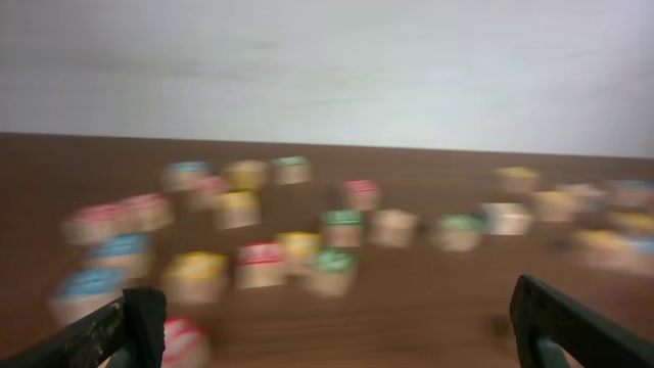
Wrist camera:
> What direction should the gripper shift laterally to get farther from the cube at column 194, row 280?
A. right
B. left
A
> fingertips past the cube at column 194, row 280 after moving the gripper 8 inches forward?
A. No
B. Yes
B
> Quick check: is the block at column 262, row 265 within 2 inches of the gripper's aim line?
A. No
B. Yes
A
